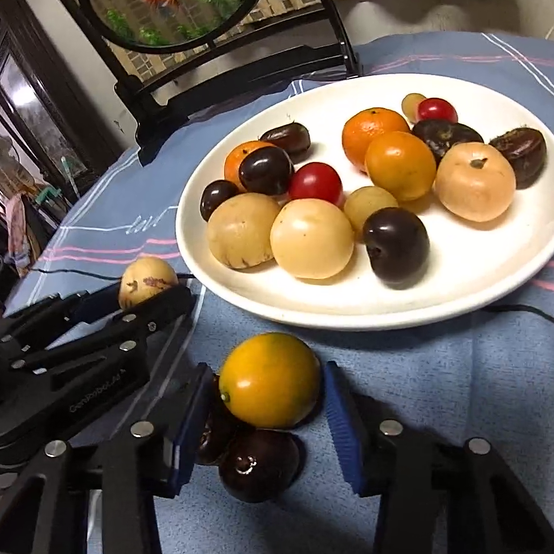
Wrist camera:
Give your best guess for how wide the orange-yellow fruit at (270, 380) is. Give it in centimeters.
About 3.8 centimeters across.
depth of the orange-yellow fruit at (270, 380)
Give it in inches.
That's 4.0 inches.
